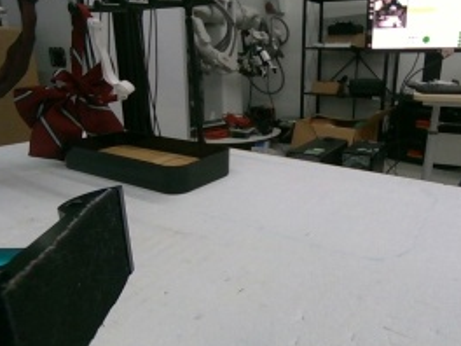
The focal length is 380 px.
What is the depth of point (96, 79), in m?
0.472
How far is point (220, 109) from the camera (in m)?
3.125
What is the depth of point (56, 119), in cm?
46.9
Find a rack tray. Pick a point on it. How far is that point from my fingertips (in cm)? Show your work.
Where the fingertips would meet: pixel (298, 206), depth ≈ 11.2 cm
Rack tray: pixel (147, 163), depth ≈ 38.6 cm
Ahead = object depth − fingertip depth = 38.6 − 11.2 = 27.4 cm
Right of the fingertips ≈ -13.2 cm
Down from the fingertips ≈ -2.8 cm
Straight-line distance = √(ahead² + right² + down²) = √(27.4² + (-13.2)² + (-2.8)²) = 30.5 cm
